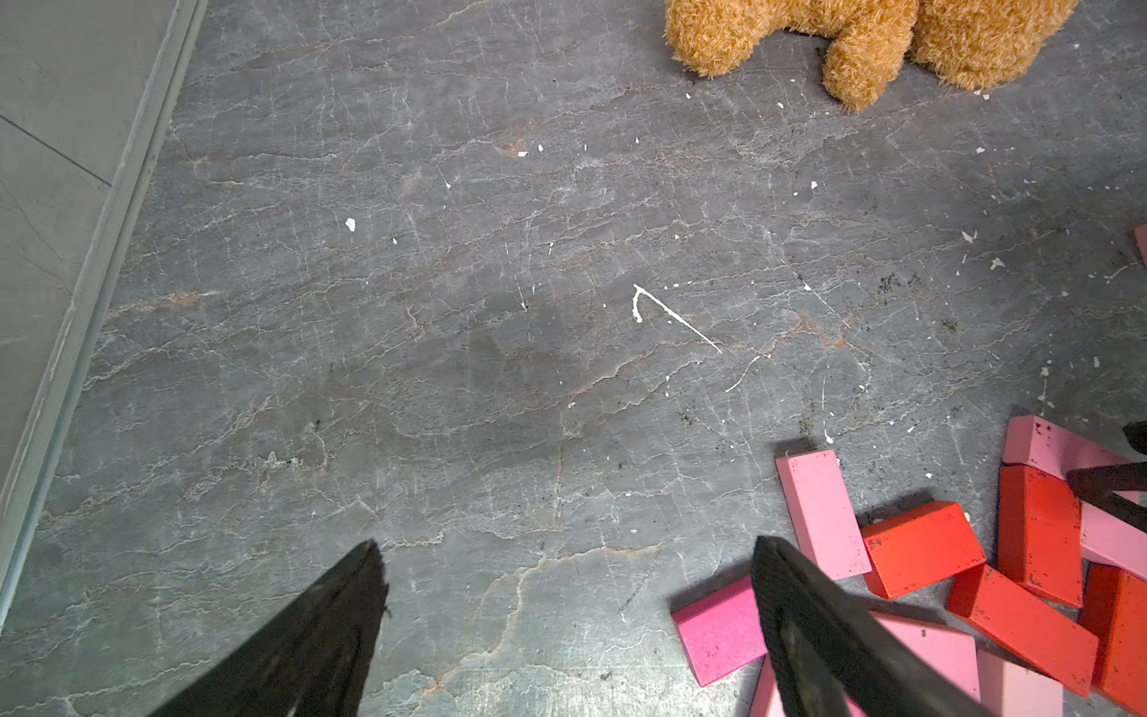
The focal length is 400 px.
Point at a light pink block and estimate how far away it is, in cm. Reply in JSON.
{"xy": [818, 501], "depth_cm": 21.6}
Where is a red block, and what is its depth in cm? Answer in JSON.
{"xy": [922, 546], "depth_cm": 21.1}
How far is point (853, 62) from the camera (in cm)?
28.2
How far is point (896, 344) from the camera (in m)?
0.26
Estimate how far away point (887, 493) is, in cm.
23.1
